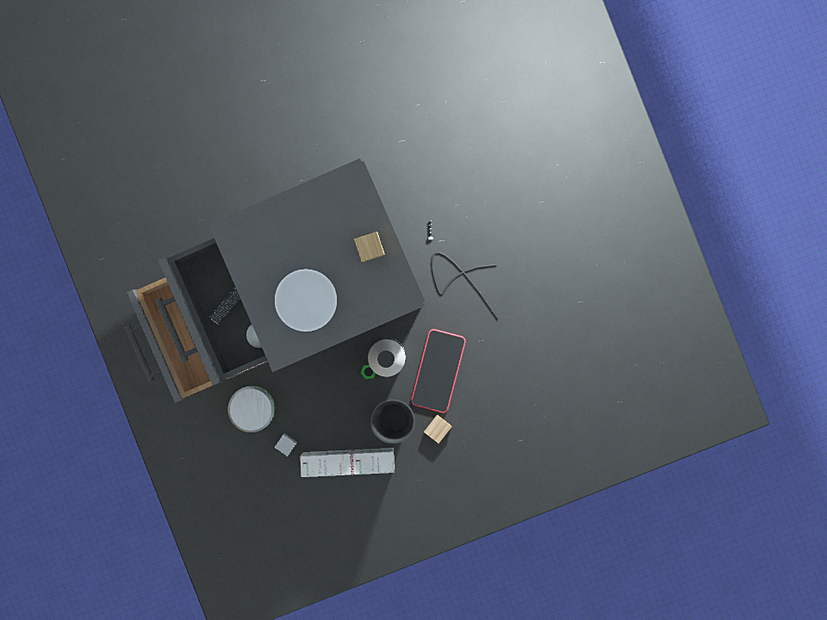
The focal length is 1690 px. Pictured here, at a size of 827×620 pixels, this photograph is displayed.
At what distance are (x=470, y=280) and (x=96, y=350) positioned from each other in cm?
123.7

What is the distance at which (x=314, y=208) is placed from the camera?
8.377 feet

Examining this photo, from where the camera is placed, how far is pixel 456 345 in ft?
10.307

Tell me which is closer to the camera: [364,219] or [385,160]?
[364,219]

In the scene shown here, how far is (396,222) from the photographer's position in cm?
314.9

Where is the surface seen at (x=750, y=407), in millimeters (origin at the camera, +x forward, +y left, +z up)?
(3150, -629, -182)

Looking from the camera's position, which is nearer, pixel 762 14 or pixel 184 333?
pixel 184 333

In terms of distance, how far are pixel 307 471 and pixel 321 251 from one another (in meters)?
0.640

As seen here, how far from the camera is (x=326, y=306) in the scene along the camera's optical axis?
8.352 ft

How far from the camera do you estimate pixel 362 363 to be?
3.150 metres

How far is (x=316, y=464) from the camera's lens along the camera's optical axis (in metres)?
3.066

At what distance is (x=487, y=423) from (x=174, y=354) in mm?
595

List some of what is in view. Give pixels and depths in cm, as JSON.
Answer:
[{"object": "bowl", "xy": [305, 300], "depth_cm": 255.0}, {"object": "cup", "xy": [393, 421], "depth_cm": 314.6}]

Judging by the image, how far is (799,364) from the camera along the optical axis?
13.193 feet

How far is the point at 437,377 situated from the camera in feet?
10.308

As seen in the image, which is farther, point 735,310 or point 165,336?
point 735,310

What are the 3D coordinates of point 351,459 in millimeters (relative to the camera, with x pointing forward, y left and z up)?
(3066, 113, -271)

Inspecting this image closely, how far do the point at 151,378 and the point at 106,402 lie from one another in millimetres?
1097
